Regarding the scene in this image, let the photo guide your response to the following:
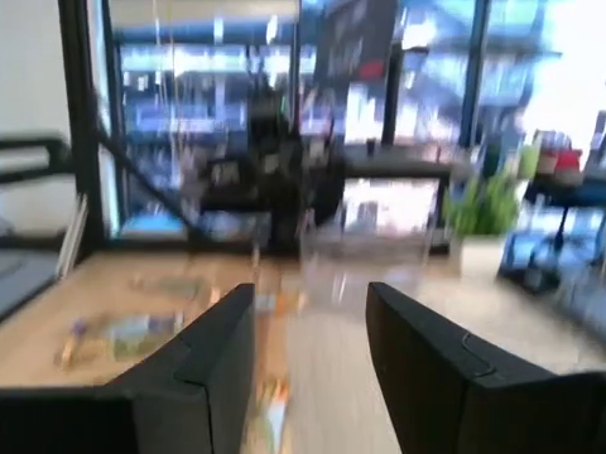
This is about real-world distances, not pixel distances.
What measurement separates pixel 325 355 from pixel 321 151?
0.310m

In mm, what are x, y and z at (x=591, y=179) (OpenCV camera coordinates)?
(1629, -269, 2442)

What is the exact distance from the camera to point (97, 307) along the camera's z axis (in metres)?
0.533

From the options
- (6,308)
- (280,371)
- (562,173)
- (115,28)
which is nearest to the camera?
(280,371)

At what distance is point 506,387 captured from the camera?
5.5cm

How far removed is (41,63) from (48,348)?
76.31 inches

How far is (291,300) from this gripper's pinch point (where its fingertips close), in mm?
480

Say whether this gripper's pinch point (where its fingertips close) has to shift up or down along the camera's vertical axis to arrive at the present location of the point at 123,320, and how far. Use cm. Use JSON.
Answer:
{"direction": "down", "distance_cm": 9.9}

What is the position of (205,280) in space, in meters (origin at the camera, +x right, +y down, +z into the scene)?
(-0.156, 0.085, 0.637)

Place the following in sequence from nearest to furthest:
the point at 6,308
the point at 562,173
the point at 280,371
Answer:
1. the point at 280,371
2. the point at 6,308
3. the point at 562,173

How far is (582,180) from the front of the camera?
7.994 ft

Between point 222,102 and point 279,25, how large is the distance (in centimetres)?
69.7

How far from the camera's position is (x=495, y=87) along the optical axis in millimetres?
3299

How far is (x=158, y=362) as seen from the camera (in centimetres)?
6.3

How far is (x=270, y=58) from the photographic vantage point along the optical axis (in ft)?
9.948

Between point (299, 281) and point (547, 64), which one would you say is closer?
point (299, 281)

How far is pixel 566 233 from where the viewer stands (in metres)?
3.410

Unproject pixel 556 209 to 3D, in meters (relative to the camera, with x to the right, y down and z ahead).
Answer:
(1.848, -0.125, 3.139)

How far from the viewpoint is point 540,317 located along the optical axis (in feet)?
1.935

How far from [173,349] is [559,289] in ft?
2.382

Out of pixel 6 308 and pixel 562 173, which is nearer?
pixel 6 308

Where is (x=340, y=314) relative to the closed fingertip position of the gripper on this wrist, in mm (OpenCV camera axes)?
(47, 99, 446)

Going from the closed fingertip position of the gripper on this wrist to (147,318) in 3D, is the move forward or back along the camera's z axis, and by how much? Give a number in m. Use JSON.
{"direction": "forward", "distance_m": 0.392}

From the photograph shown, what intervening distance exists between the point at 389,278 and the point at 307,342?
26.1cm

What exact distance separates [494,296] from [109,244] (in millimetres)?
670

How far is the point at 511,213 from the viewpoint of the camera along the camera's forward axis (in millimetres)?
665

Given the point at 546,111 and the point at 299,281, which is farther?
the point at 546,111
